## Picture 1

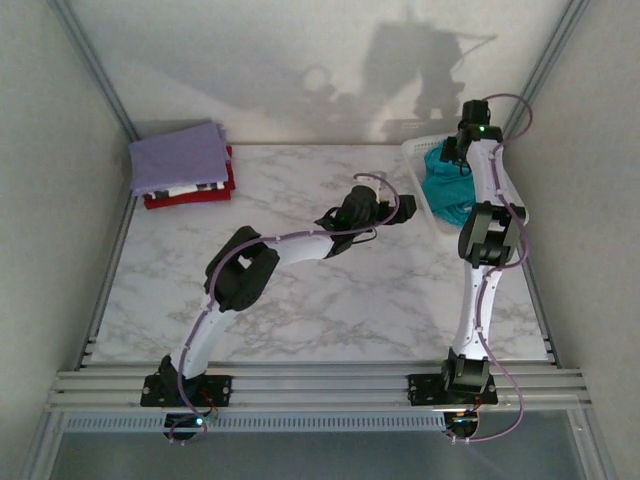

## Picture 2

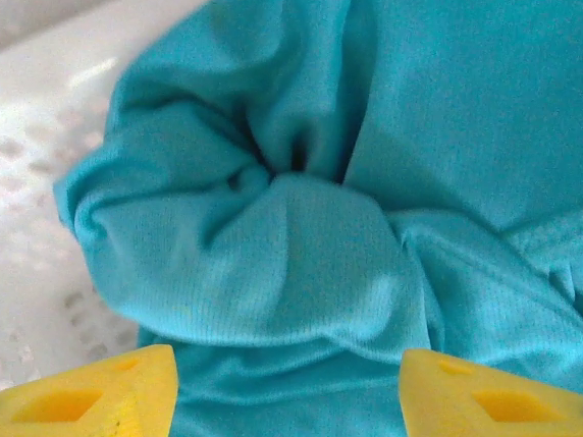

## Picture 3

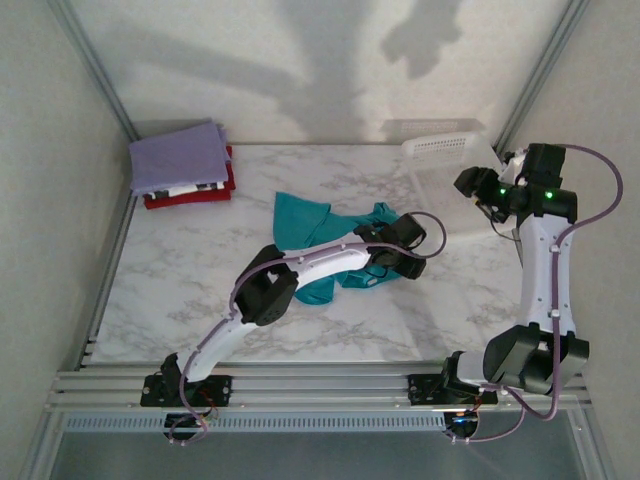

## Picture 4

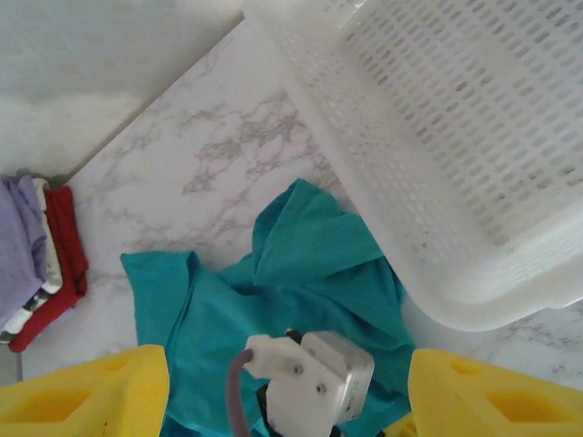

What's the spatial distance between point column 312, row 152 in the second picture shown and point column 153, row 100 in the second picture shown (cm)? roughly 5.0 cm
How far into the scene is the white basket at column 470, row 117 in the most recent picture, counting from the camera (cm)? roughly 33.1 cm
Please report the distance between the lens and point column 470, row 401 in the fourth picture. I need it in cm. roughly 6.6 cm
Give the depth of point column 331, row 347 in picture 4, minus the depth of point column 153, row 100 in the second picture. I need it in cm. 11.3 cm
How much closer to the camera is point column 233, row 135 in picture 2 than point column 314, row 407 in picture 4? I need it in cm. 10.0 cm
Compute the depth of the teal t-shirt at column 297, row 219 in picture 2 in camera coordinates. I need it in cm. roughly 10.7 cm
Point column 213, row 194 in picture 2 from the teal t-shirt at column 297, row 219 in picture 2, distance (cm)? roughly 2.8 cm
